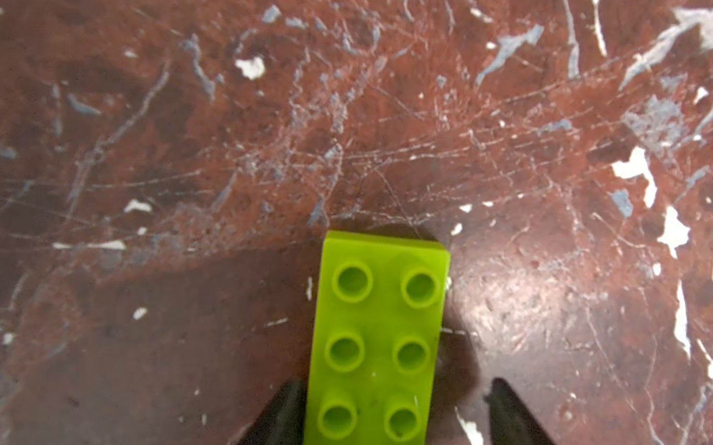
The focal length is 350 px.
**Question:** what's the real distance the point at (688, 405) to the point at (307, 7)
(A) 13 inches
(B) 6 inches
**Answer:** B

**Question:** Need depth of the point at (307, 7) from the camera.
(A) 15 inches
(B) 7 inches
(C) 3 inches
**Answer:** C

**Question:** Who's farther from the camera here, the point at (408, 297) or the point at (688, 405)?
(A) the point at (408, 297)
(B) the point at (688, 405)
**Answer:** B

**Question:** How much distance separates the camera from the point at (700, 268)?
(A) 6 inches
(B) 4 inches
**Answer:** B

**Question:** How far away does the point at (248, 212) sit from the point where this was shot?
(A) 8 inches
(B) 4 inches
(C) 18 inches
(D) 2 inches
**Answer:** B

**Question:** What depth does the camera see the point at (463, 342) at?
(A) 8 inches
(B) 4 inches
**Answer:** B

**Question:** Could you tell me how far apart the point at (463, 342) and the point at (709, 310) really are?
(A) 23 inches
(B) 6 inches
(C) 12 inches
(D) 3 inches
**Answer:** D

**Question:** Is the separation between the point at (709, 310) and the camera under 2 inches?
(A) Yes
(B) No
**Answer:** B

